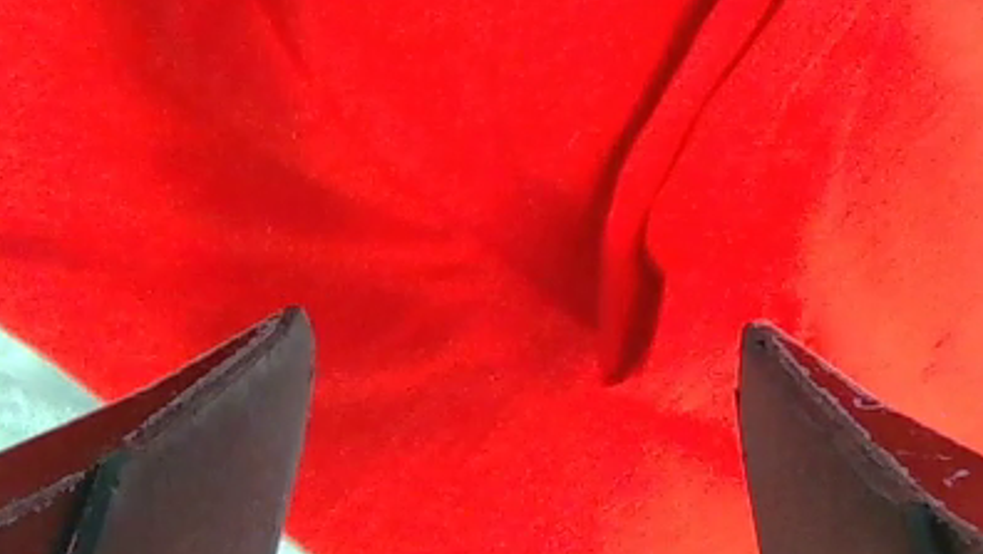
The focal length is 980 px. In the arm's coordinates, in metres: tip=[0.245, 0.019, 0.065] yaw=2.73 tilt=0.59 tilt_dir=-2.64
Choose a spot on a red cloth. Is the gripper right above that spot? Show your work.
Red cloth: at (539, 1)
Where the gripper would land: (432, 212)
Error right in the image ≈ 0.021 m
Error up in the image ≈ 0.041 m
Image right, in the arm's axes = (cos(yaw), sin(yaw)) = (cos(2.73), sin(2.73)) = (-0.916, 0.400)
Image up, in the arm's axes = (-sin(yaw), cos(yaw)) = (-0.400, -0.916)
Move = error right · image right + error up · image up = 0.021 · (-0.916, 0.400) + 0.041 · (-0.400, -0.916) = (-0.036, -0.029) m
New position = tip + move = (0.245, 0.019) + (-0.036, -0.029) = (0.209, -0.010) m
Distance to move = √((-0.036)² + (-0.029)²) = 0.046 m
Lined up (within 0.02 m)? 0.046 ≥ 0.02, so no
